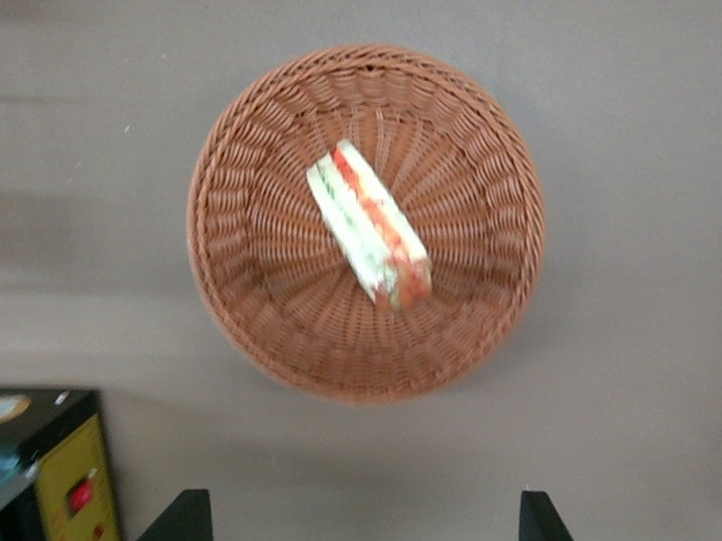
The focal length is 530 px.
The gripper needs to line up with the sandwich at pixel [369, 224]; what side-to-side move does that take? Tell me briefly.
Estimate: 15 millimeters left.
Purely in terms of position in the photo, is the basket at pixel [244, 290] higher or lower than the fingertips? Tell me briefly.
In the photo, the basket at pixel [244, 290] appears higher than the fingertips.
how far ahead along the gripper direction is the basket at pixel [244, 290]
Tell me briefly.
Something like 317 millimeters.
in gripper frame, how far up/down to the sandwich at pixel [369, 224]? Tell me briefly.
Go 92 millimeters up.
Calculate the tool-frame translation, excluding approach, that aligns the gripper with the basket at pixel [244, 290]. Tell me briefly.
It's 133 millimeters left and 37 millimeters up.
